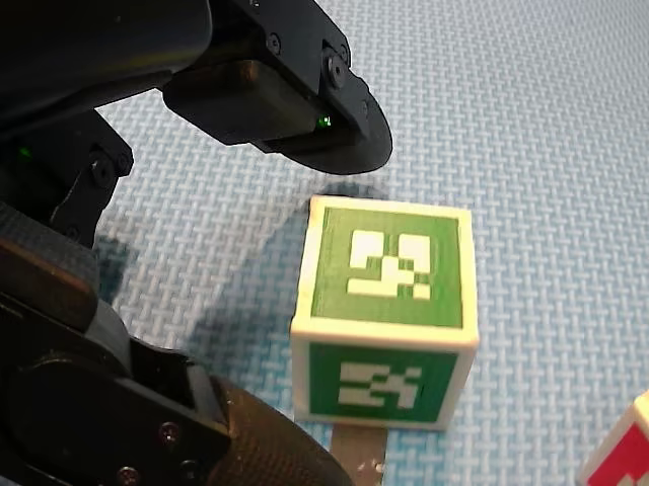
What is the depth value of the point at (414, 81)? About 22.5cm.
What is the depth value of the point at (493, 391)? About 14.7cm.
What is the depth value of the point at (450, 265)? About 12.6cm.
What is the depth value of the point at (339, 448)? About 13.8cm.
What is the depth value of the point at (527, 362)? About 15.1cm.
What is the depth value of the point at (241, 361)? About 15.5cm.
